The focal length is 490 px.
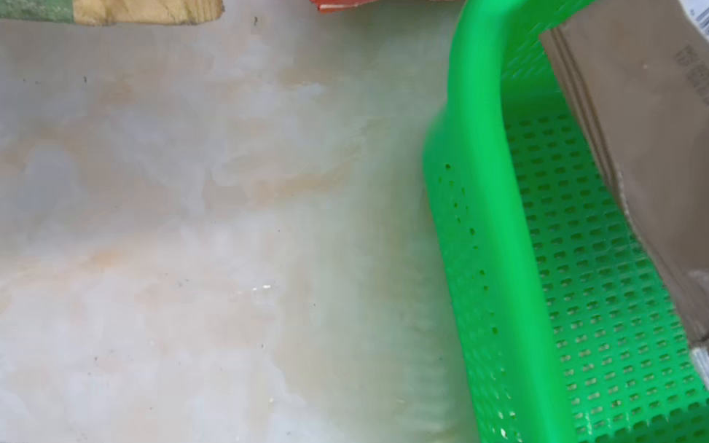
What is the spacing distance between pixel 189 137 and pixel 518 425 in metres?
0.158

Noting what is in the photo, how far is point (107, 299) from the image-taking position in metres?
0.194

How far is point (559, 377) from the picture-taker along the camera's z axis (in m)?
0.163

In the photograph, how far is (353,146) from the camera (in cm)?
24.3

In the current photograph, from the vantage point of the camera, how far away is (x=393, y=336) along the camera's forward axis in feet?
0.804

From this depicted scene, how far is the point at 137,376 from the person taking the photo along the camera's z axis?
0.198 metres

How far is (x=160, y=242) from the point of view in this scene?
20.4cm

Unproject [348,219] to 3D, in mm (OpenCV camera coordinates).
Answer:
(-4, -1, 240)

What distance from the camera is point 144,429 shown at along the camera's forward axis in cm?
19.9

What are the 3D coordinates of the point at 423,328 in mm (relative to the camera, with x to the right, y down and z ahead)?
(30, 47, 252)

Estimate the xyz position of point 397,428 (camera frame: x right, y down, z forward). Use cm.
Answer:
(1.6, 8.8, 24.3)

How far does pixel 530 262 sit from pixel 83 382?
17.2cm

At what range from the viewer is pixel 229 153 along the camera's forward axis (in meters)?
0.219

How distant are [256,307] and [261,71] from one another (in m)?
0.104

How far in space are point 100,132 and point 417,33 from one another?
0.165 meters

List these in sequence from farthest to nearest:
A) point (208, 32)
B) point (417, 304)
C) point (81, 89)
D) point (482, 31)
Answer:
point (417, 304) > point (208, 32) > point (81, 89) > point (482, 31)

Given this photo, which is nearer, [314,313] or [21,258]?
[21,258]

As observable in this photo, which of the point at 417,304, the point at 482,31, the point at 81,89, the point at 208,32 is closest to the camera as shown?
the point at 482,31

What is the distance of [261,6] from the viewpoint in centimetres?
22.8

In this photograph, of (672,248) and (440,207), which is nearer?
(672,248)

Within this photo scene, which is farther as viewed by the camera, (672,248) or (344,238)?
(344,238)

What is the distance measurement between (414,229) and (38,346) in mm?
178

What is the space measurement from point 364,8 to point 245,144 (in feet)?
0.302
